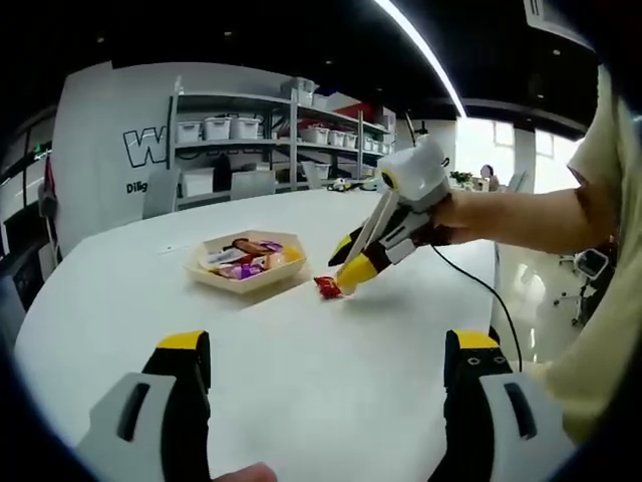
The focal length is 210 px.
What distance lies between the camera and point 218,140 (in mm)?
1770

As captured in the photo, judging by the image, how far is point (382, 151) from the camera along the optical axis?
13.425 feet

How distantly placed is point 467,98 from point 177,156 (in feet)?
19.254

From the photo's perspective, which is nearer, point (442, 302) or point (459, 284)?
point (442, 302)

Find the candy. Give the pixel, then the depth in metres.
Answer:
(327, 288), 0.271 metres

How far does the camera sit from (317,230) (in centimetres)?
56.4

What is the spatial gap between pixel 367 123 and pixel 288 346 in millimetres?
4217

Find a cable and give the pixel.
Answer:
(497, 295)

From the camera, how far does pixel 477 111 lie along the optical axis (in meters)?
3.499

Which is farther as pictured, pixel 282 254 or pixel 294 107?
pixel 294 107

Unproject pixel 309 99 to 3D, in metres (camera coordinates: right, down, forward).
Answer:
(-0.233, -2.027, 2.552)

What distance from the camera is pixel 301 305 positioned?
0.257 meters

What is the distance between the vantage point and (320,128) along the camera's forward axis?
113.69 inches

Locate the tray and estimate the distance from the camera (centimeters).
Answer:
[244,285], 25.3 centimeters

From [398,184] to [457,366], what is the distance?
201mm

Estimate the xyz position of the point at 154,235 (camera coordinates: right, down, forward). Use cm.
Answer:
(-55.3, -2.0, 52.4)

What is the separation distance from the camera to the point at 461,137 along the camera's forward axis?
13.143 ft

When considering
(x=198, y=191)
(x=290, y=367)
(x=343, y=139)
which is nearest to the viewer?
(x=290, y=367)

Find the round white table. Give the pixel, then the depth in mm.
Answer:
[300, 382], 151 mm

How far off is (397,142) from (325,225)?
4.911 metres

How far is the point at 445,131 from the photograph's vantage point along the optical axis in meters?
4.202
